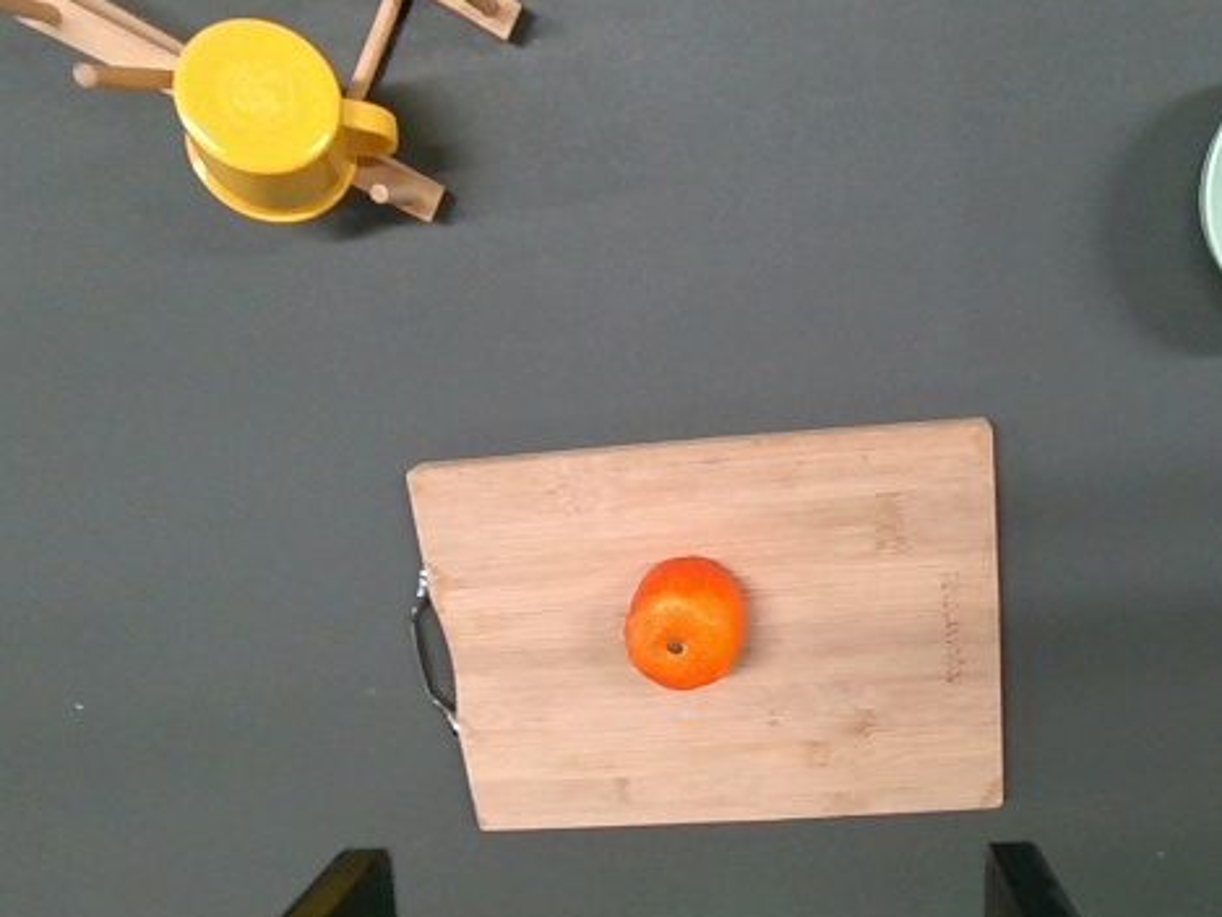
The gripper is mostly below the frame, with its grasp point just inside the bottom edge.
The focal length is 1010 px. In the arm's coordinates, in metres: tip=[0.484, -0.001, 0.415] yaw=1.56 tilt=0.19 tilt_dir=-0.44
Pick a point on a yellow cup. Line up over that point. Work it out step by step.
Yellow cup: at (272, 139)
Spot straight below the gripper: (798, 448)
Error right in the picture ≈ -0.227 m
Error up in the picture ≈ 0.157 m
Picture right, in the arm's axes = (cos(yaw), sin(yaw)) = (cos(1.56), sin(1.56)) = (0.011, 1.000)
Picture up, in the arm's axes = (-sin(yaw), cos(yaw)) = (-1.000, 0.011)
Move = error right × picture right + error up × picture up = -0.227 × (0.011, 1.000) + 0.157 × (-1.000, 0.011) = (-0.159, -0.225) m
Goal = tip + move = (0.484, -0.001) + (-0.159, -0.225) = (0.325, -0.226) m
Length of the move = √((-0.159)² + (-0.225)²) = 0.276 m
Lined up already (within 0.02 m)? 0.276 ≥ 0.02, so no
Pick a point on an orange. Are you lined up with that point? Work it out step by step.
Orange: at (683, 623)
Spot straight below the gripper: (798, 448)
Error right in the picture ≈ -0.058 m
Error up in the picture ≈ -0.084 m
Picture right, in the arm's axes = (cos(yaw), sin(yaw)) = (cos(1.56), sin(1.56)) = (0.011, 1.000)
Picture up, in the arm's axes = (-sin(yaw), cos(yaw)) = (-1.000, 0.011)
Move = error right × picture right + error up × picture up = -0.058 × (0.011, 1.000) + (-0.084) × (-1.000, 0.011) = (0.083, -0.059) m
Goal = tip + move = (0.484, -0.001) + (0.083, -0.059) = (0.567, -0.060) m
Length of the move = √(0.083² + (-0.059)²) = 0.102 m
Lined up (within 0.02 m)? 0.102 ≥ 0.02, so no
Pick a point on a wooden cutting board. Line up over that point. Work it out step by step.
Wooden cutting board: at (858, 707)
Spot straight below the gripper: (798, 448)
Error right in the picture ≈ 0.035 m
Error up in the picture ≈ -0.157 m
Picture right, in the arm's axes = (cos(yaw), sin(yaw)) = (cos(1.56), sin(1.56)) = (0.011, 1.000)
Picture up, in the arm's axes = (-sin(yaw), cos(yaw)) = (-1.000, 0.011)
Move = error right × picture right + error up × picture up = 0.035 × (0.011, 1.000) + (-0.157) × (-1.000, 0.011) = (0.157, 0.033) m
Goal = tip + move = (0.484, -0.001) + (0.157, 0.033) = (0.641, 0.032) m
Length of the move = √(0.157² + 0.033²) = 0.160 m
Lined up already (within 0.02 m)? 0.160 ≥ 0.02, so no
